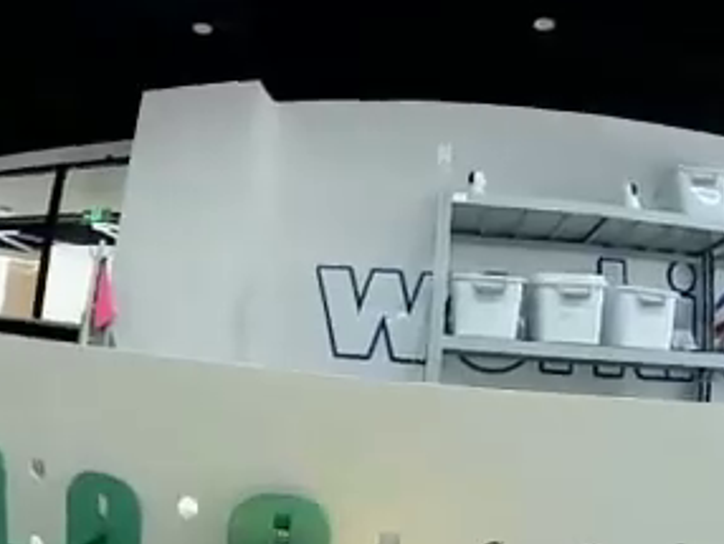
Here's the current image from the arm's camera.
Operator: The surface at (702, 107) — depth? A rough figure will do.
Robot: Around 2.5 m
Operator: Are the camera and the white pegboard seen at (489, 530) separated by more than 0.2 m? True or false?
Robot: False
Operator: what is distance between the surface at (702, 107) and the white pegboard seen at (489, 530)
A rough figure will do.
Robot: Around 3.2 m
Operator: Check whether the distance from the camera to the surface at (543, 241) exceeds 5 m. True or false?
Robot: False
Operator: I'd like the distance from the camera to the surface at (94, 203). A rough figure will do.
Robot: Around 3.4 m
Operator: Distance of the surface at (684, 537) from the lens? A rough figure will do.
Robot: Around 0.1 m
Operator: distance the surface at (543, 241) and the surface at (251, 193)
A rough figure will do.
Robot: Around 1.5 m
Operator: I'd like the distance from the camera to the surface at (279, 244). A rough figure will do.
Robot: Around 2.7 m
